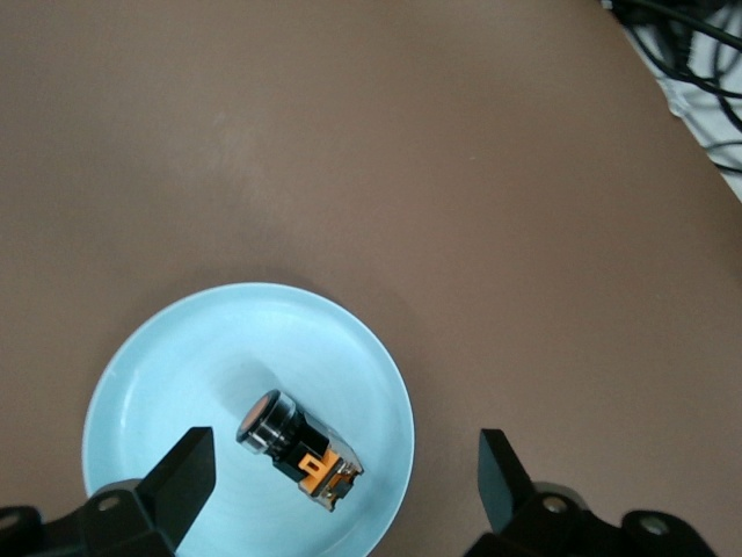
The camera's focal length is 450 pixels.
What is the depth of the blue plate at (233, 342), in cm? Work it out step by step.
Actual size ~ 18.4 cm
Edges: (86, 420), (412, 420)
Apparent size = 412 - 86 = 326 px
Distance from the camera = focal length * actual size / apparent size = 450 * 18.4 / 326 = 25.4 cm
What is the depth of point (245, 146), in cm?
28.5
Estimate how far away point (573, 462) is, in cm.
30.1
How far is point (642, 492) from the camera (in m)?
0.306
